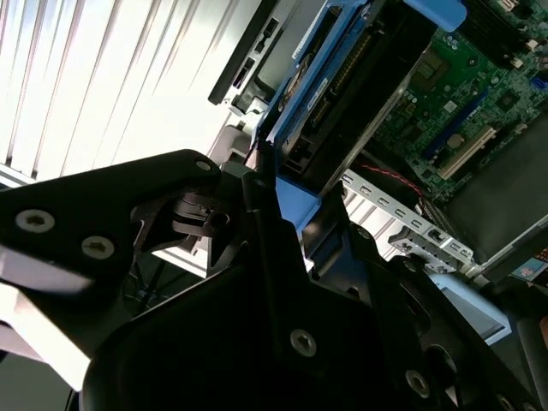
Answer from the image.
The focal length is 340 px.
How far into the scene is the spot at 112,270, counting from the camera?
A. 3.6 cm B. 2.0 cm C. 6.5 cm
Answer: C
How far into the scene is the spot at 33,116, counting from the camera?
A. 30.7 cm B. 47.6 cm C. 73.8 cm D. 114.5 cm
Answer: B
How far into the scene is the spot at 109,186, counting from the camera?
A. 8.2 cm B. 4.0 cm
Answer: A
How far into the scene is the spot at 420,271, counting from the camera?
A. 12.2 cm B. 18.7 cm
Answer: A
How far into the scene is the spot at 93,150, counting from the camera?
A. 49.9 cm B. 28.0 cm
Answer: A
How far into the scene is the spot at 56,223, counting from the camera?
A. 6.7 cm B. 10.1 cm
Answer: A
